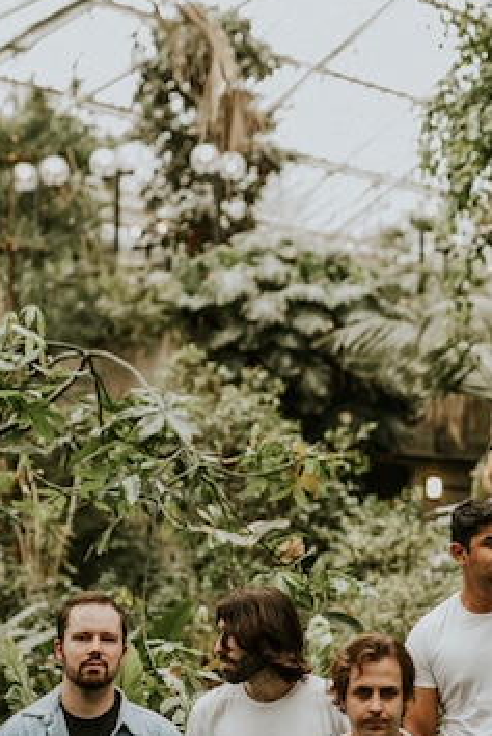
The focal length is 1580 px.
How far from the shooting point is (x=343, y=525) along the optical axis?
11.4 m

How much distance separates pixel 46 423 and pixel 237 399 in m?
8.54

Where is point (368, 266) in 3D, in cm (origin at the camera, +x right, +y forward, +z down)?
(119, 1545, -99)

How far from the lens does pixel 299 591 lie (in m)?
4.26

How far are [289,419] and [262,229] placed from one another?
13.2ft

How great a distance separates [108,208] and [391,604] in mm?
7744

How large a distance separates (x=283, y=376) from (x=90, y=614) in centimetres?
1133

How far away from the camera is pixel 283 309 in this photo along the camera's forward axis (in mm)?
13869

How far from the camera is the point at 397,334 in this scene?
13919 millimetres

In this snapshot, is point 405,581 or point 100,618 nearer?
point 100,618

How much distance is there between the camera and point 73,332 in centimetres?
1368

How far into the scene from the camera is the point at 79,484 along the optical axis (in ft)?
14.2

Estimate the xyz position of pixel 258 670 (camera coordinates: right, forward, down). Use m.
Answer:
(0.02, 3.05, 0.59)

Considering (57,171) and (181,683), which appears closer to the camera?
(181,683)

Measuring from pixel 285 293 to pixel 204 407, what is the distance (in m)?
2.03

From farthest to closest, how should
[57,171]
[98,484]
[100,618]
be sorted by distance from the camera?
[57,171] → [98,484] → [100,618]

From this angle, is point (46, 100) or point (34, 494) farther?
point (46, 100)

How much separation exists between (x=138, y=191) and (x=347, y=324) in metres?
3.71

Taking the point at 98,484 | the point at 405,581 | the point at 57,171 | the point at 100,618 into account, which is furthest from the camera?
the point at 57,171

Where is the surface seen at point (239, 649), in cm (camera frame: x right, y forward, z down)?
(-1, 304, 55)

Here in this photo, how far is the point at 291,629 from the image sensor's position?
3.07m

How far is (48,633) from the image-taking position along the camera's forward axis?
4.94m

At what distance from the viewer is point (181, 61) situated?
524 inches
